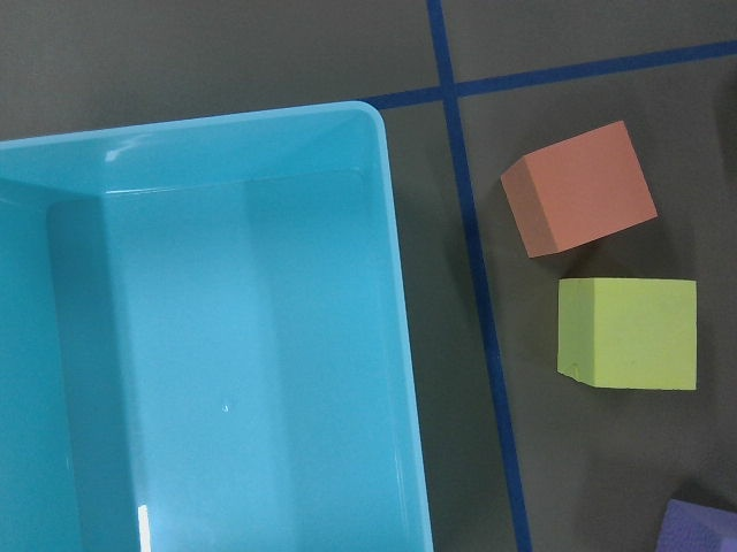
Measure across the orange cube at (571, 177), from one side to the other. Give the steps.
Real size ≈ 6.0 cm
Edge pixels: (559, 143), (594, 238)
Size in the image = sqrt((594 - 559)^2 + (238 - 143)^2) = 101 px
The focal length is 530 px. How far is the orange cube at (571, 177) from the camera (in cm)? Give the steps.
Depth = focal length * real size / size in the image = 530 * 6.0 / 101 = 31.5 cm
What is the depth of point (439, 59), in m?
0.372
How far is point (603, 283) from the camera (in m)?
0.314
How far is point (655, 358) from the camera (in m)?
0.312
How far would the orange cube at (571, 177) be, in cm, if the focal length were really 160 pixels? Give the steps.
Depth = focal length * real size / size in the image = 160 * 6.0 / 101 = 9.5 cm
